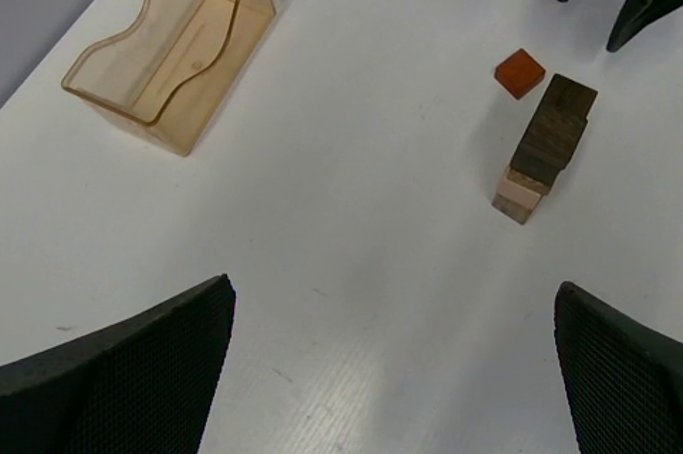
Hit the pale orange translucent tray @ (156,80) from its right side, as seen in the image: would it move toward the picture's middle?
No
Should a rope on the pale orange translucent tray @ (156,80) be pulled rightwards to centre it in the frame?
Yes
